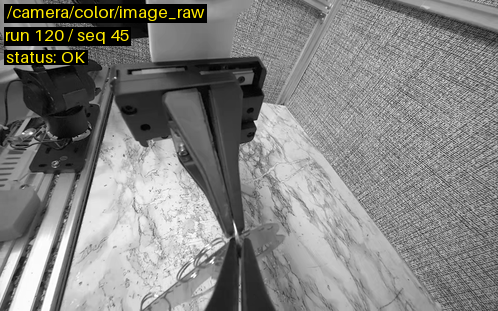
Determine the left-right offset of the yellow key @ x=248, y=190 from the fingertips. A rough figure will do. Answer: Right 21 mm.
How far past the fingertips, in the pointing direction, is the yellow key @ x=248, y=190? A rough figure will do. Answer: 284 mm.
